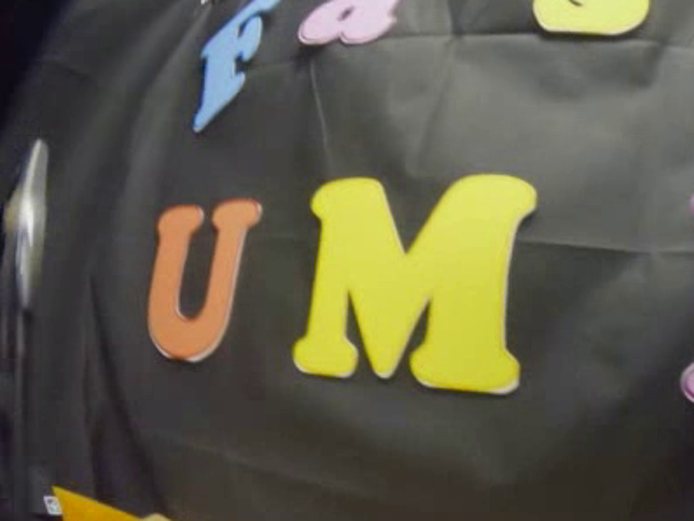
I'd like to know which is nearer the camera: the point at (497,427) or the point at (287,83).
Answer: The point at (497,427) is closest.
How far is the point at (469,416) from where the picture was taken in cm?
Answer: It's roughly 71.6 cm from the lens.
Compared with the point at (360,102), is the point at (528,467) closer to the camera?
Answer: yes
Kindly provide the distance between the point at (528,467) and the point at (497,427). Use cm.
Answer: roughly 7.2 cm
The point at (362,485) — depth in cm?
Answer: The depth is 77.3 cm.
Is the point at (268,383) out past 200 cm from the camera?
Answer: no
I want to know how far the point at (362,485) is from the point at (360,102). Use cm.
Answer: The distance is about 68.2 cm.
